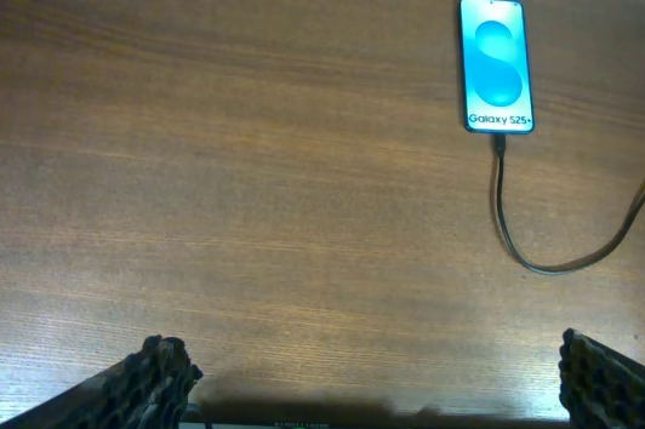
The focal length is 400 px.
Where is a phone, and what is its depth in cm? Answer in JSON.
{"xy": [495, 53], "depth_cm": 42.9}
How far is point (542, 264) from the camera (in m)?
0.403
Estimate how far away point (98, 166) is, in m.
0.358
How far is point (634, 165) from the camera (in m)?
0.439
